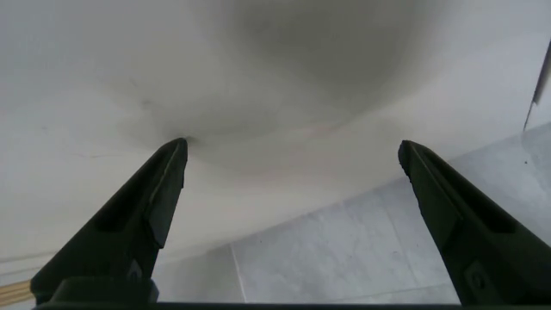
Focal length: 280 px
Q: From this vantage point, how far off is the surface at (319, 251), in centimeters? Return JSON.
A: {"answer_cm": 74.0}
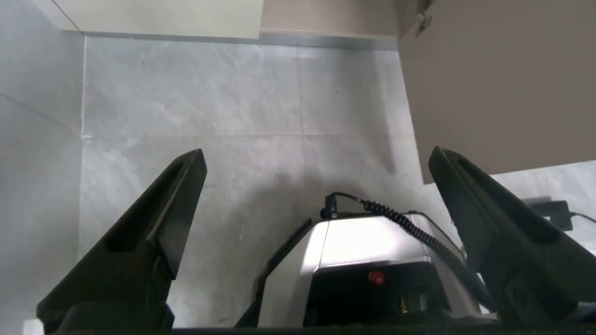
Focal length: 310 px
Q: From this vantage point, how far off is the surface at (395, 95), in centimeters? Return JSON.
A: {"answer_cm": 90.5}
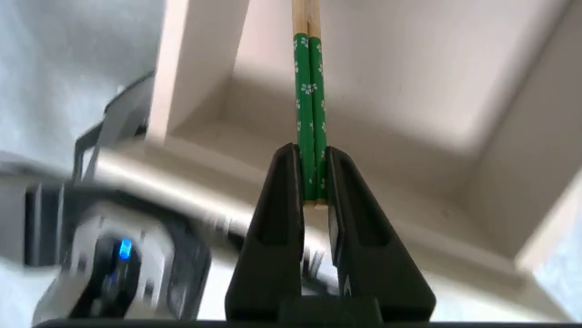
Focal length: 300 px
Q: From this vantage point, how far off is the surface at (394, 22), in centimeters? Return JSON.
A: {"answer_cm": 32.8}
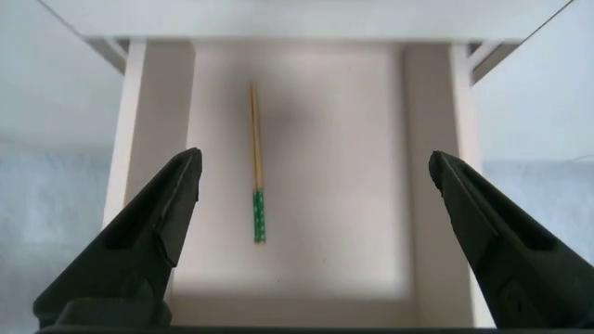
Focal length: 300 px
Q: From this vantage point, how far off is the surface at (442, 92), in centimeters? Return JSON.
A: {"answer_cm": 32.2}
